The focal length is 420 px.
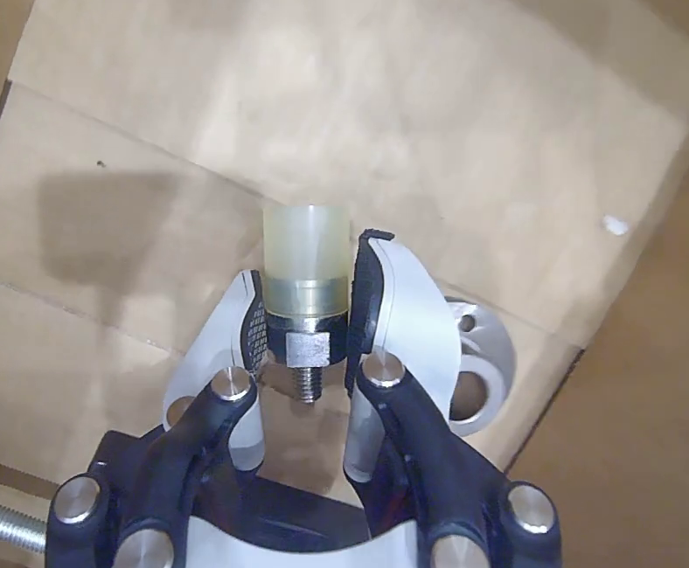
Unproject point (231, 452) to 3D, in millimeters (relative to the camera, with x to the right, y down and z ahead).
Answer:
(-23, 35, 86)

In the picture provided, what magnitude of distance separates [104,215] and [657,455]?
0.617 feet

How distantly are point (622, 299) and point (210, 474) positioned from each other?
16.1 cm

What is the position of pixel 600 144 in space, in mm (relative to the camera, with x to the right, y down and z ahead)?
(91, -48, 153)

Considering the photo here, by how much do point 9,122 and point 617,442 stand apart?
222 millimetres

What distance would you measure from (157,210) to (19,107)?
0.175ft

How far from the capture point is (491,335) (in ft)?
0.54

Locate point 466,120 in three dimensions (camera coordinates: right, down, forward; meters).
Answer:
(0.040, -0.053, 0.142)

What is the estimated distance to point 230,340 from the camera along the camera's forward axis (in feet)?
0.33

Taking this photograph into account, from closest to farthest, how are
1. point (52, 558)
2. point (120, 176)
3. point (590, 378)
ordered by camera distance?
point (52, 558)
point (120, 176)
point (590, 378)

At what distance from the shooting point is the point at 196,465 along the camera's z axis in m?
0.07

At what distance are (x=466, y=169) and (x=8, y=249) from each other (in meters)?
0.16

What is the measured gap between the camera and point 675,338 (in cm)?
14.4

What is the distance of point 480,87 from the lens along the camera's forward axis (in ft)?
0.46

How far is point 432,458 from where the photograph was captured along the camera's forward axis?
7.4 cm

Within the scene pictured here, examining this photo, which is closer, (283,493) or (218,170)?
(218,170)

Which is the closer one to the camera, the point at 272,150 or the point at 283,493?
the point at 272,150

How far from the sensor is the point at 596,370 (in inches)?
6.55

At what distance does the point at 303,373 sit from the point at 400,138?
8.1 cm

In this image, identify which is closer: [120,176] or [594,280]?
[120,176]

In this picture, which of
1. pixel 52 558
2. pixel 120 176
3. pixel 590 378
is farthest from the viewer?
pixel 590 378

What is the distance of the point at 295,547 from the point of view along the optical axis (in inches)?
6.08

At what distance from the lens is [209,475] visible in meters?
0.08
